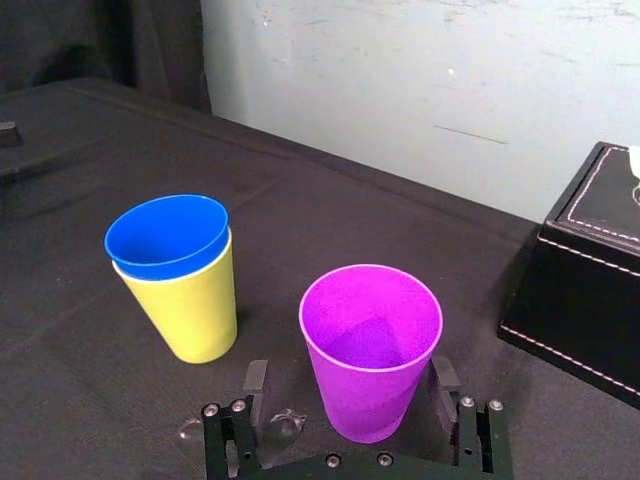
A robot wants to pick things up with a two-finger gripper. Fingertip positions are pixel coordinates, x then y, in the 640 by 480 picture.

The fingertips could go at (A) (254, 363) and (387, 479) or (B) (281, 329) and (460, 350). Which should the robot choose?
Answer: B

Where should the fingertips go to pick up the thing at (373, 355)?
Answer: [[282, 337], [457, 358]]

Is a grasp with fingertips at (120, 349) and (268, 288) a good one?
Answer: No

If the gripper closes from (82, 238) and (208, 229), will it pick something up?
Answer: No

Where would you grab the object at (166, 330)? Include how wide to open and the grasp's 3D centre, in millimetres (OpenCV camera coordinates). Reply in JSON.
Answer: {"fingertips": [[103, 292], [251, 245]], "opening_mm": 84, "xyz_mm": [-82, 12, 227]}

